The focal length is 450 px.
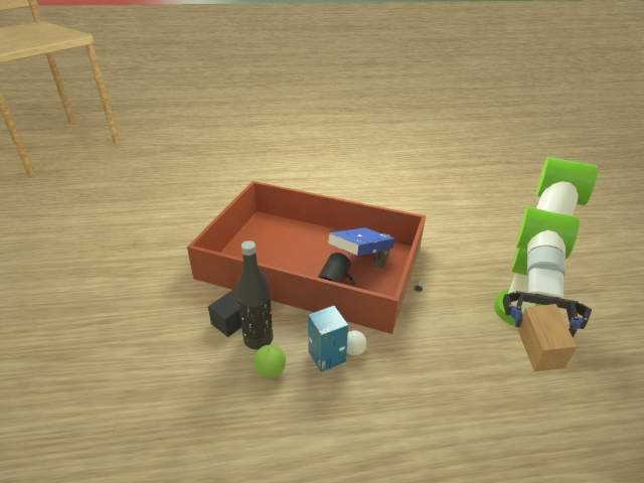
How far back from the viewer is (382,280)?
1.335m

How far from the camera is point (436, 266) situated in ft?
4.576

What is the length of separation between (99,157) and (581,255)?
1906 millimetres

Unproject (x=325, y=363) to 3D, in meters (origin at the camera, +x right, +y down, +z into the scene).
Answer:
(0.008, 0.289, 1.064)

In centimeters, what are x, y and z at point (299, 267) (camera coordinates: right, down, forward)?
(-6.9, 7.8, 137.8)

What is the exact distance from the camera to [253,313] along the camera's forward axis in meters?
1.049

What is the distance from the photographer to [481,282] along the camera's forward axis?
4.391ft

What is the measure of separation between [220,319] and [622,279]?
1.183 m

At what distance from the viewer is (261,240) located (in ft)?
4.857

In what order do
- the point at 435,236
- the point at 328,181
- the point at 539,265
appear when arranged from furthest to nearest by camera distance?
the point at 328,181 > the point at 435,236 > the point at 539,265

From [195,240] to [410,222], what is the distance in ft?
2.149

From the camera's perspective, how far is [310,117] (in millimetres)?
2338

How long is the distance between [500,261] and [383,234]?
0.383m

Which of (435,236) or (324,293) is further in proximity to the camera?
(435,236)

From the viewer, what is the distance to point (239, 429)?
0.957m

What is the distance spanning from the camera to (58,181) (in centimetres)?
177.6

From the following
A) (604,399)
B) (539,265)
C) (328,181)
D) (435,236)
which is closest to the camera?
(539,265)

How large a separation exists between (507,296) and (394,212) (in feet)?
2.005

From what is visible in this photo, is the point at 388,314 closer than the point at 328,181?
Yes

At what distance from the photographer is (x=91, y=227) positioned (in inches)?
60.29

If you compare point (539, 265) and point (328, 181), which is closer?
point (539, 265)

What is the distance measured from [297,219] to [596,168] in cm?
91.2

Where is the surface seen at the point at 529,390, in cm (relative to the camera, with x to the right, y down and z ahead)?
(48.0, 34.5, 104.2)
